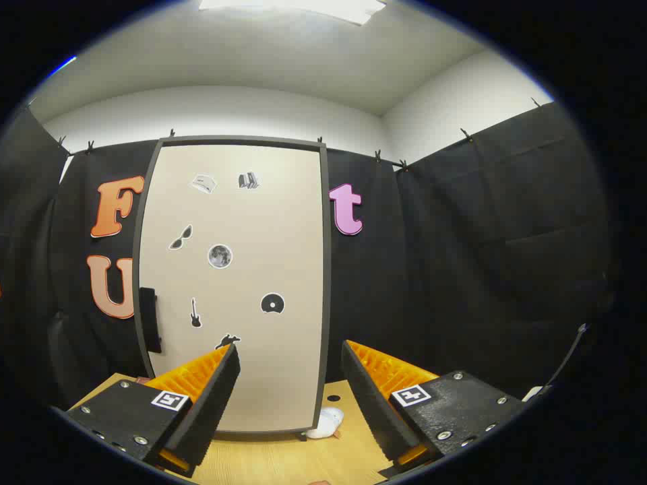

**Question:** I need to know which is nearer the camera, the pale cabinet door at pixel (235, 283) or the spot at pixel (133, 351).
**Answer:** The pale cabinet door at pixel (235, 283).

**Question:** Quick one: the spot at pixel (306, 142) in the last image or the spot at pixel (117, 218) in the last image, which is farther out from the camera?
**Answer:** The spot at pixel (117, 218) in the last image.

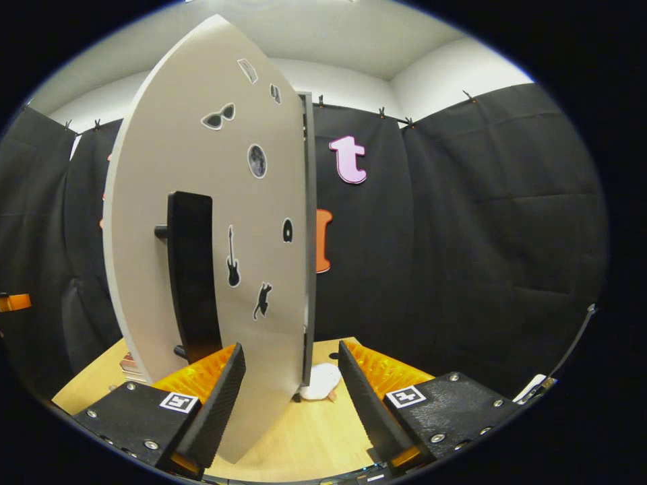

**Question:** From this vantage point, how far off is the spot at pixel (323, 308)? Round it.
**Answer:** 96 cm.

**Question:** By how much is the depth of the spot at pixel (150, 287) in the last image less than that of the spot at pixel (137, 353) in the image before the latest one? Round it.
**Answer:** 47 cm.

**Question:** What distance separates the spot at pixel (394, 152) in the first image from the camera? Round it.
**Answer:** 174 cm.

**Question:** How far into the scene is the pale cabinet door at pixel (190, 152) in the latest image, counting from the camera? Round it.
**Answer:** 13 cm.

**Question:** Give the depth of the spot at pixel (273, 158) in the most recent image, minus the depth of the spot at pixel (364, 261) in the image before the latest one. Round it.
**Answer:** -77 cm.

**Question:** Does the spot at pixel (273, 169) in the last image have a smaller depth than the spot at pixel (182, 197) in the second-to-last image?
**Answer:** Yes.

